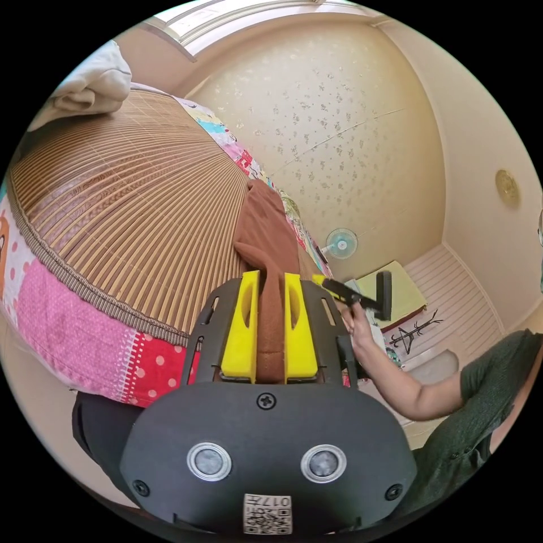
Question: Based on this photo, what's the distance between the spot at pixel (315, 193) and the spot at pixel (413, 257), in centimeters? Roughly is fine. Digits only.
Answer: 283

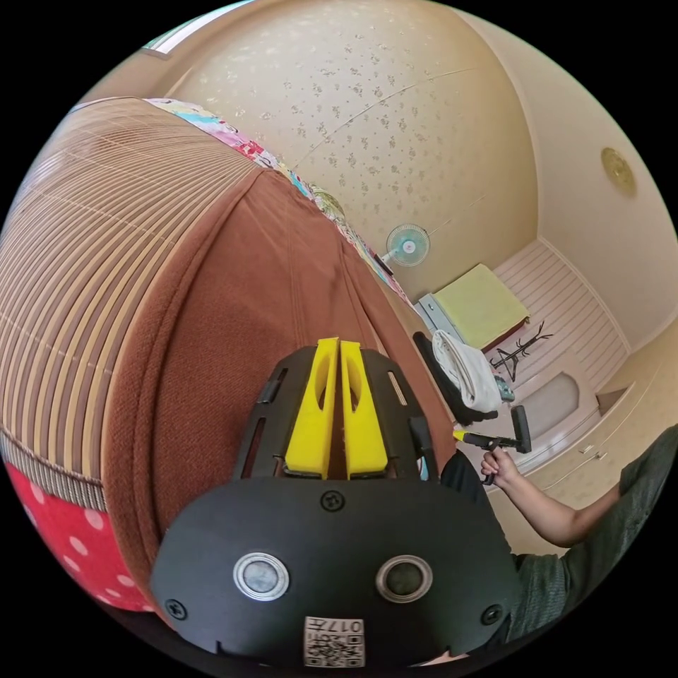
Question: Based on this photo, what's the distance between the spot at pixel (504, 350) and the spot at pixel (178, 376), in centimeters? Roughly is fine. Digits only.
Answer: 344

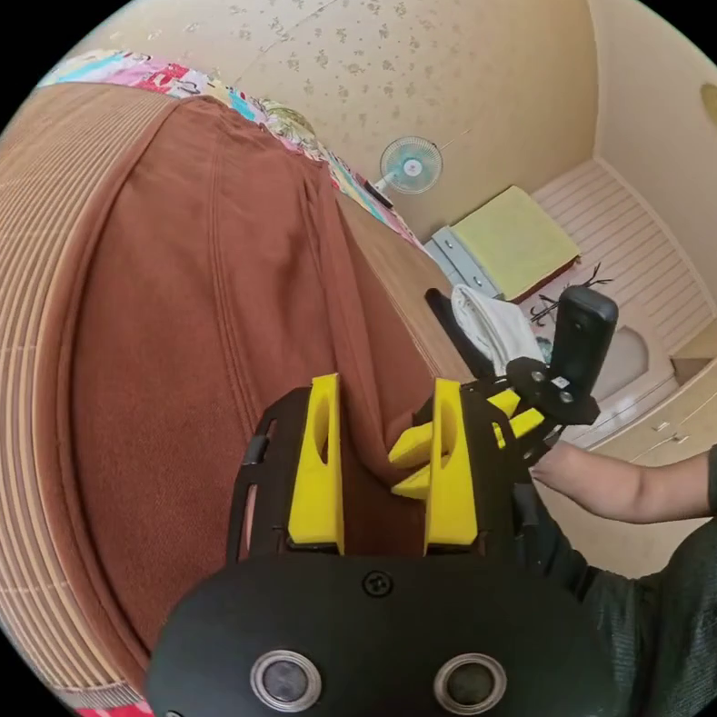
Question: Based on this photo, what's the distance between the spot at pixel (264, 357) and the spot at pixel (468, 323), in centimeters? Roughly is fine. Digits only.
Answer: 73

